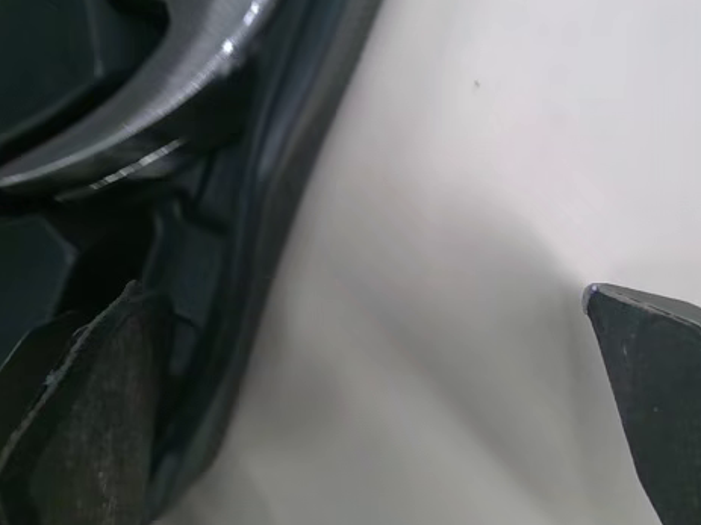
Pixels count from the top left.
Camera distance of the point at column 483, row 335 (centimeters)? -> Looks like 11 cm.
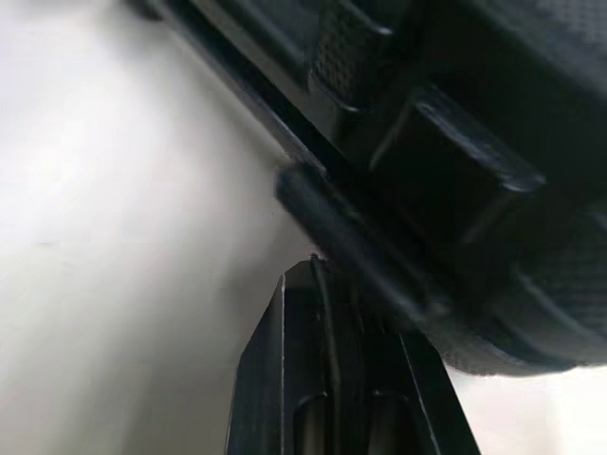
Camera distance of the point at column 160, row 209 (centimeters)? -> Looks like 10 cm.
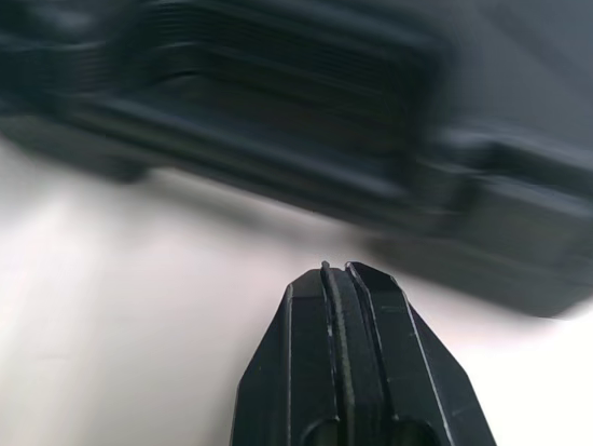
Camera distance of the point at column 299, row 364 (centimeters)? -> Looks like 6 cm.
